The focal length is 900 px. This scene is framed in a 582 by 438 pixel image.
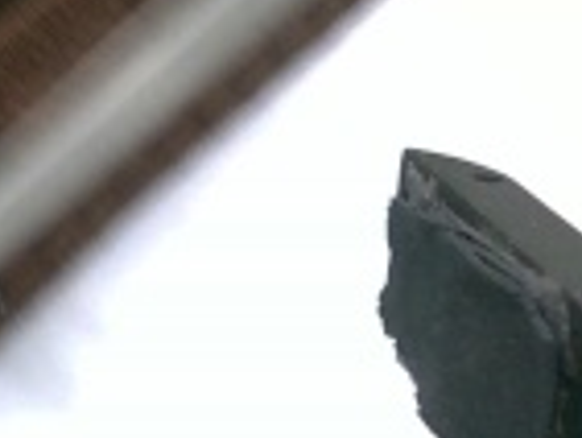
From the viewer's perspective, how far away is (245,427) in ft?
1.08

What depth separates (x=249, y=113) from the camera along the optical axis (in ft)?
1.48

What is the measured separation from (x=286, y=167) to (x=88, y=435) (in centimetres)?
15.0

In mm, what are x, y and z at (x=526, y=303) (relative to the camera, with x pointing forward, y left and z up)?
(85, -20, -7)

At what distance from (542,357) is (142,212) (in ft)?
1.17

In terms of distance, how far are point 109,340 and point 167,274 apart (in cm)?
3.9

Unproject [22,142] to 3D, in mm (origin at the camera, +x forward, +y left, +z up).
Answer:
(367, 114, 32)

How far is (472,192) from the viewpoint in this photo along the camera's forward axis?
9.8 centimetres

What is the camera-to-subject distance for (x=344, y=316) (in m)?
0.35

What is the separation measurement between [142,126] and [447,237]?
0.33 m

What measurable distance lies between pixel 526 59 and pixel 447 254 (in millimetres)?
336

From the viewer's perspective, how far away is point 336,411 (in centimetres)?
32.3

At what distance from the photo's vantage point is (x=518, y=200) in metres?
0.10

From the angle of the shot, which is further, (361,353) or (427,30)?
(427,30)

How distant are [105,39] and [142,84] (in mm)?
33

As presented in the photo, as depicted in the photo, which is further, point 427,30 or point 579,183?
point 427,30

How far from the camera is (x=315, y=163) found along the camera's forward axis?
0.41 m

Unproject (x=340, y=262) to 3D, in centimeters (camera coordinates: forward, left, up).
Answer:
(36.8, -1.7, -1.7)

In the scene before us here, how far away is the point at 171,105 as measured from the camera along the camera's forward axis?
42.3 cm

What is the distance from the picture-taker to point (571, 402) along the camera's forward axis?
0.267ft
